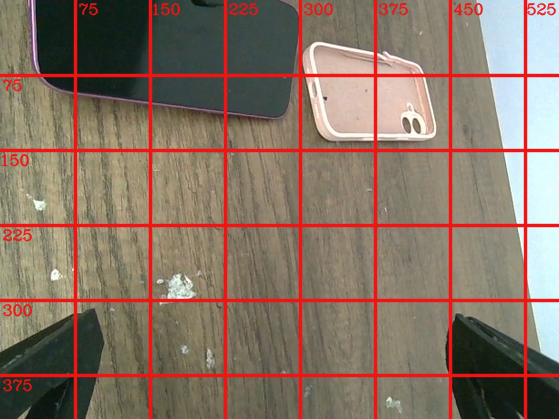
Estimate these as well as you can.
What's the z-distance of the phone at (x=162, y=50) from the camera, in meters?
0.178 meters.

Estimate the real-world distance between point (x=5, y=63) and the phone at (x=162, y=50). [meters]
0.071 meters.

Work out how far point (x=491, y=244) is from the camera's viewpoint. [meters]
0.407 meters.

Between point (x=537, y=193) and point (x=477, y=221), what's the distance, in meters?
0.146 meters.

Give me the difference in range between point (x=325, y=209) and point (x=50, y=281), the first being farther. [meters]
0.104 meters.

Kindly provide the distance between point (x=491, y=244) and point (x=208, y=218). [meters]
0.348 meters.

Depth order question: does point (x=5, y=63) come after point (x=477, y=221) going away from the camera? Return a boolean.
False

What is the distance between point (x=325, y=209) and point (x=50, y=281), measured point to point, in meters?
0.175 meters.

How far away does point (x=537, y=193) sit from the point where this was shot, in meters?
0.468 meters.

